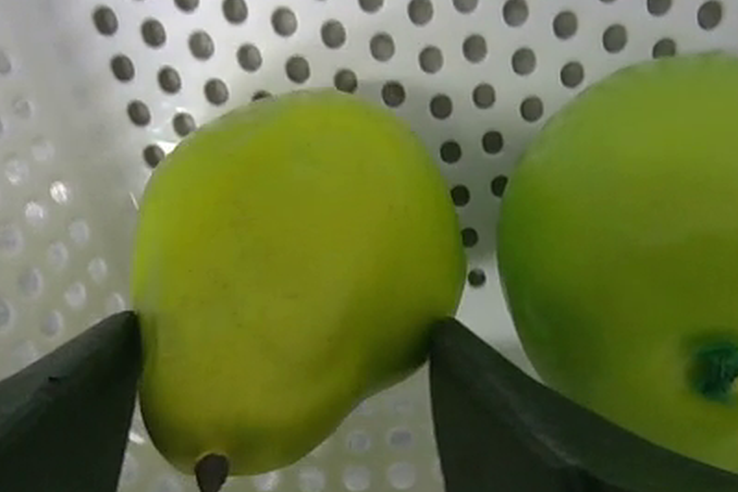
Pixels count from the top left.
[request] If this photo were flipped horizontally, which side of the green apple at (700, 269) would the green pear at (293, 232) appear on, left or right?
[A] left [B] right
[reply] B
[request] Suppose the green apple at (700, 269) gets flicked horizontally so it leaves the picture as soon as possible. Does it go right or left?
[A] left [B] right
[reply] B
